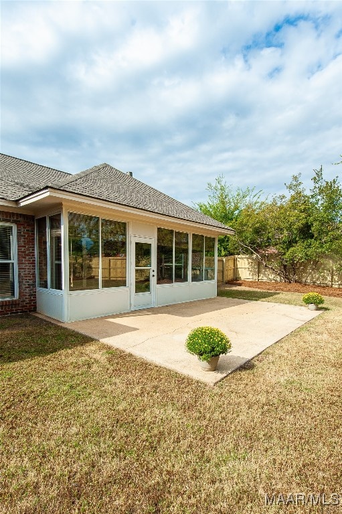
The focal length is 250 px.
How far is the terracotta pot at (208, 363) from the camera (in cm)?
375.4
